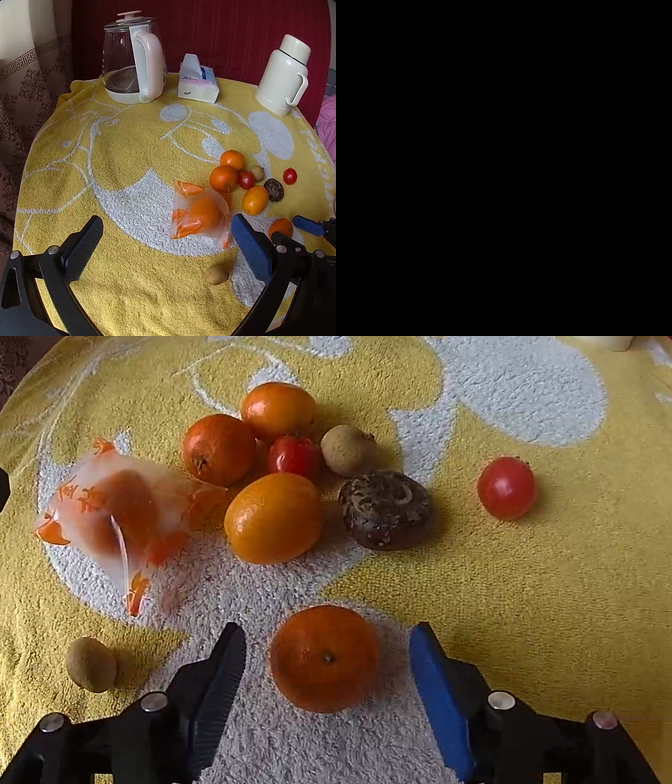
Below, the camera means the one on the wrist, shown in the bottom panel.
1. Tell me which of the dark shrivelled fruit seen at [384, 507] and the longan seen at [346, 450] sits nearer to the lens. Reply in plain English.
Between the dark shrivelled fruit seen at [384, 507] and the longan seen at [346, 450], the one closer to the camera is the dark shrivelled fruit.
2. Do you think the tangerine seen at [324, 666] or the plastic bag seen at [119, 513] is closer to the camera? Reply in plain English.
Measured from the camera, the closer of the tangerine seen at [324, 666] and the plastic bag seen at [119, 513] is the tangerine.
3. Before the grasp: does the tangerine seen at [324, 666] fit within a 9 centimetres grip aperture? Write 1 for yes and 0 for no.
1
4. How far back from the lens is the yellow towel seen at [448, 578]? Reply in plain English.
The yellow towel seen at [448, 578] lies at roughly 15.8 centimetres from the camera.
